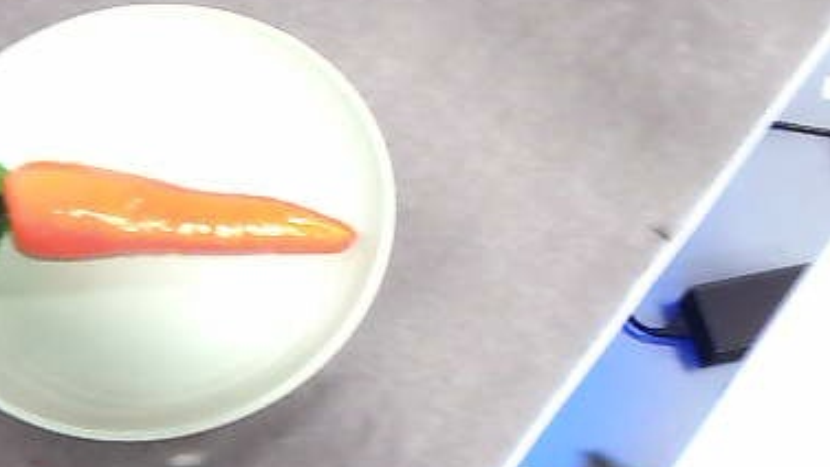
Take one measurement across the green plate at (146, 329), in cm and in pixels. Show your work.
Actual span ≈ 19.2 cm
Opposite edges: (97, 437), (199, 8)
Span in the image = √((199 - 97)² + (437 - 8)²) = 441 px
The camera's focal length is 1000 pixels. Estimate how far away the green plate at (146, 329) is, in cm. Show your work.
Depth = focal length · actual span / span in the image = 1000 · 19.2 / 441 = 43.5 cm
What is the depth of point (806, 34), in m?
0.486
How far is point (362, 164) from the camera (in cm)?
42.5
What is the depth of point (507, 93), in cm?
46.7
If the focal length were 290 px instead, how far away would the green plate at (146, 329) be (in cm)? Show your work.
Depth = focal length · actual span / span in the image = 290 · 19.2 / 441 = 12.6 cm
